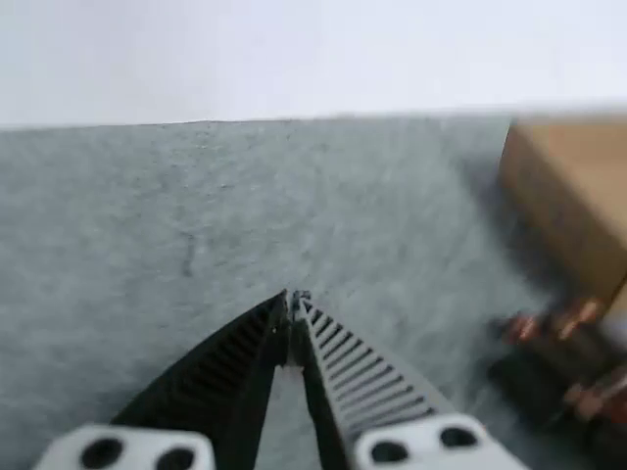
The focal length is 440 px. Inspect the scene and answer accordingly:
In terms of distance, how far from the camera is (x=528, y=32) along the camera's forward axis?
41.2cm

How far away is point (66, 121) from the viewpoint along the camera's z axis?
46.7 centimetres

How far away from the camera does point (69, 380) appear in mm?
238

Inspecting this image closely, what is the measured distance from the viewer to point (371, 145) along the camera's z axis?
41.5cm

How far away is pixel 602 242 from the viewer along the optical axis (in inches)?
9.41

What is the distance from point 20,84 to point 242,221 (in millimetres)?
296

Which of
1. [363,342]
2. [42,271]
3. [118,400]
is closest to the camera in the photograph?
[363,342]

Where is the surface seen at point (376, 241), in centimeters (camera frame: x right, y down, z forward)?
(4.5, 0.4, 30.9)

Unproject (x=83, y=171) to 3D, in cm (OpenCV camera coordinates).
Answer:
(-20.7, -5.7, 40.1)

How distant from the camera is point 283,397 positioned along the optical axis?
22.1 centimetres

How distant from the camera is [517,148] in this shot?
0.33m

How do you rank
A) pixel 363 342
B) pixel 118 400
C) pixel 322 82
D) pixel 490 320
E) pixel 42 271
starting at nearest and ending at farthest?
pixel 363 342, pixel 118 400, pixel 490 320, pixel 42 271, pixel 322 82

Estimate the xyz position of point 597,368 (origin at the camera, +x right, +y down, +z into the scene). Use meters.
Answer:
(0.138, 0.065, 0.215)

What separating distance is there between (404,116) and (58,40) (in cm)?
34.1

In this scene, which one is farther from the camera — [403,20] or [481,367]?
[403,20]

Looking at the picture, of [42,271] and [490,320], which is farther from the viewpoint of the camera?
[42,271]

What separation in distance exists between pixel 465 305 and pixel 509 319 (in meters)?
0.03

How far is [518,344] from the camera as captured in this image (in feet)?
0.78

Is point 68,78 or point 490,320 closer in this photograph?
point 490,320

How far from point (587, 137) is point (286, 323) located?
1.073 feet

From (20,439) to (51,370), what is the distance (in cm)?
3.8

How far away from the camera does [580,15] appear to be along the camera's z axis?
40.2 centimetres

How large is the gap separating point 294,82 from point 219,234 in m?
0.20
